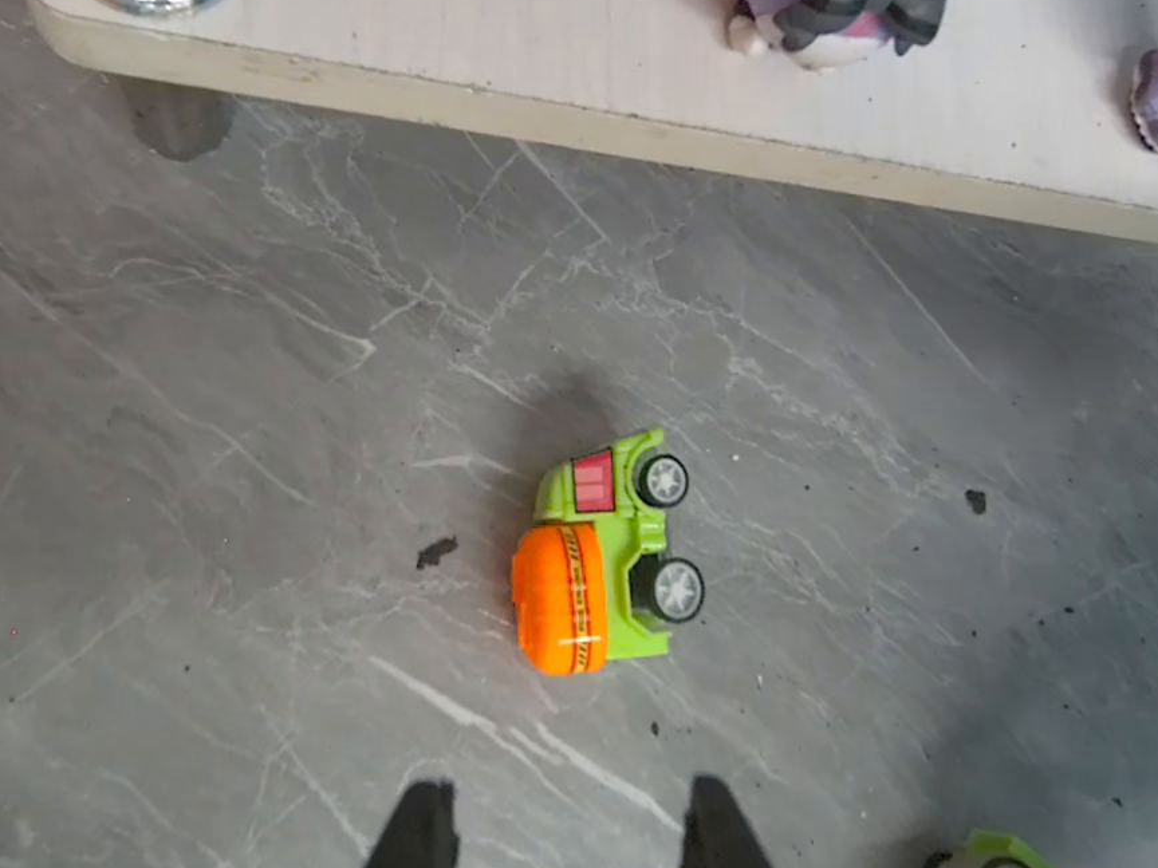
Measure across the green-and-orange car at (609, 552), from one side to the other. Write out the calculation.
True span ≈ 3.5 cm
Edges: (512, 566), (668, 545)
Apparent span = sqrt((668 - 512)^2 + (566 - 545)^2) = 157 px
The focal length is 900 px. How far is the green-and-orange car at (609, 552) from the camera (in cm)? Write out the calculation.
Distance from the camera = focal length * true span / apparent span = 900 * 3.5 / 157 = 20.1 cm
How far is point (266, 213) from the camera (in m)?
0.217
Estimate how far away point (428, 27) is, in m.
0.170
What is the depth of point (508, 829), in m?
0.200
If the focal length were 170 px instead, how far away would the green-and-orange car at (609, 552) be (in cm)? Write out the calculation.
Distance from the camera = focal length * true span / apparent span = 170 * 3.5 / 157 = 3.8 cm
